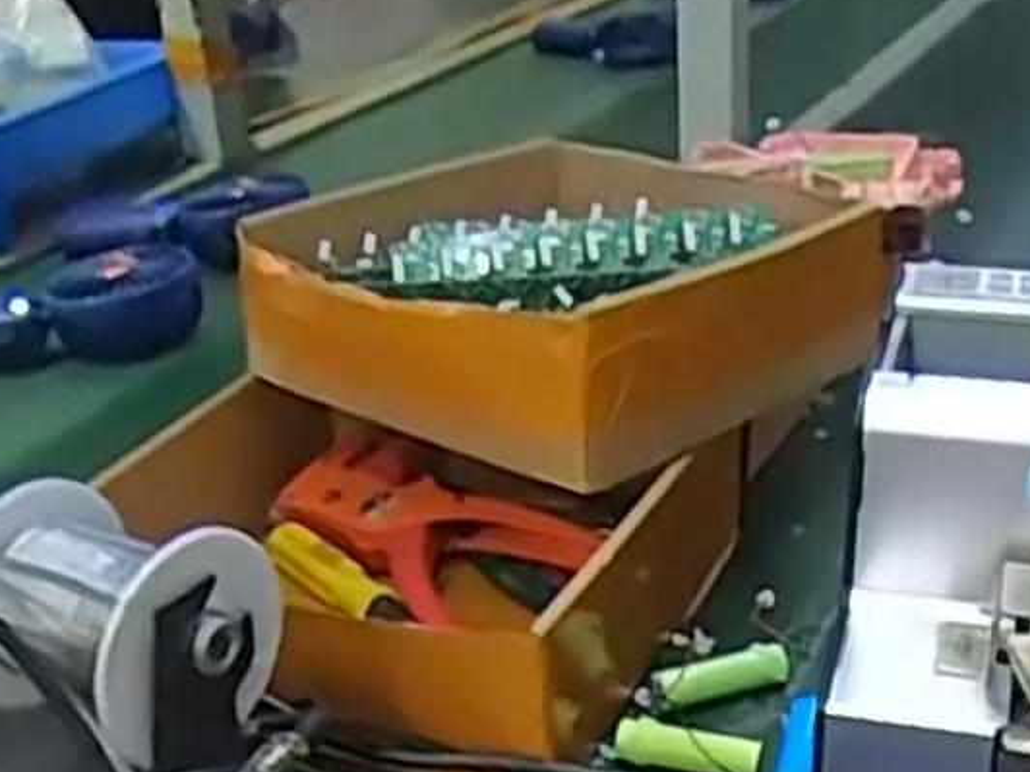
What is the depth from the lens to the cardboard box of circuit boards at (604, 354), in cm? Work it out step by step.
Edges: (239, 228), (863, 363)
Actual size parallel to the image plane ≈ 27.3 cm
Size in the image = √((863 − 239)² + (363 − 228)²) = 638 px
Focal length ≈ 1520 px
Distance = focal length × actual size / size in the image = 1520 × 27.3 / 638 = 65.0 cm
